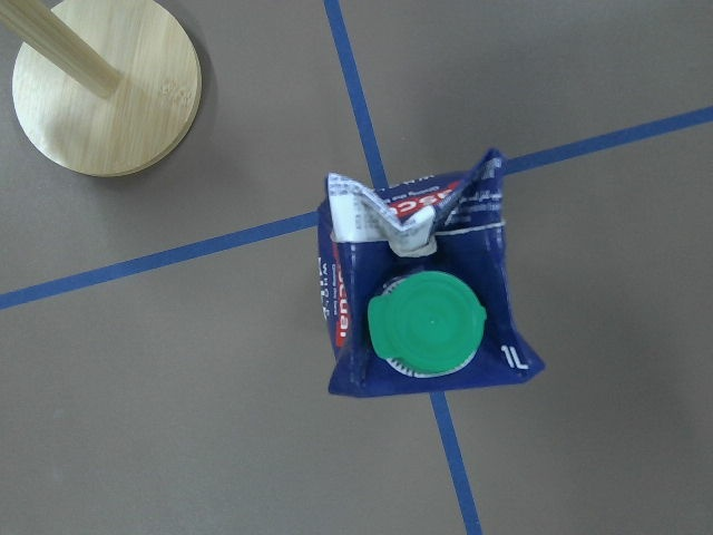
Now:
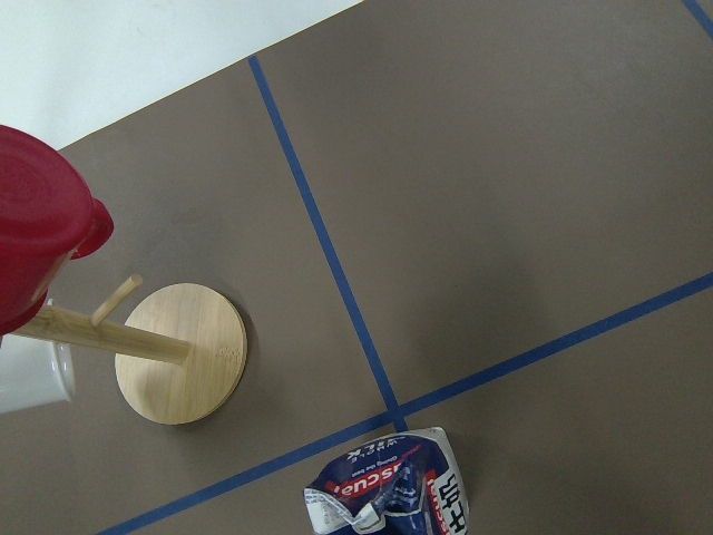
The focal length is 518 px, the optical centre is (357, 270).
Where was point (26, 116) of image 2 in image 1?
out of view
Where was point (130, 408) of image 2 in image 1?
[32, 145]
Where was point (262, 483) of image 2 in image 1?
[206, 261]
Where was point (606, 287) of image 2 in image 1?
[659, 85]
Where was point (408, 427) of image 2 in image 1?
hidden
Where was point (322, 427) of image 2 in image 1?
[290, 204]
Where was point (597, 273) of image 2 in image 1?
[652, 68]
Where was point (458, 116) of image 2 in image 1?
out of view
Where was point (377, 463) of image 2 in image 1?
[408, 193]
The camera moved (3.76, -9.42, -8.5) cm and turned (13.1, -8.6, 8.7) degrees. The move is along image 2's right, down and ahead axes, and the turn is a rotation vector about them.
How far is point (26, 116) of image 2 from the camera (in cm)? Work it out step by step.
Same point in image 1: out of view, so can't triangulate
Depth ~ 71.3 cm
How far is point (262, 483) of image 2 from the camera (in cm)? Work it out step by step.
Same point in image 1: (206, 261)
Lens distortion: small
With the camera's turn undone = (206, 261) rotated by (-13.1, 8.6, -8.7) degrees = (294, 396)
Shift in y = 396 - 483 = -87 px
Pixels from centre = 396 - 270 = 126 px
Depth = (focal length * move down - pixels from centre * move ahead) / shift = (518 * (-9.42) - 126 * (-8.5)) / (-87) = (-4879.56 - (-1071)) / (-87) = -3808.56 / (-87) = 43.8 cm
